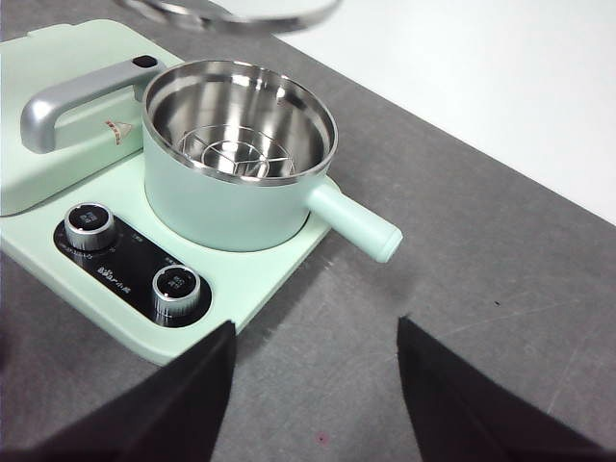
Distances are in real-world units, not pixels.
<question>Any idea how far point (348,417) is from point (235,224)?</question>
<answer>That's roughly 7.2 inches.</answer>
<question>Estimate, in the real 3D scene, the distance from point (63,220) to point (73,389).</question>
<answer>My estimate is 4.9 inches.</answer>
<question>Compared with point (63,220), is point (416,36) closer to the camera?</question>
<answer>No.</answer>
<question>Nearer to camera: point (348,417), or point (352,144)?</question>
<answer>I'd say point (348,417).</answer>
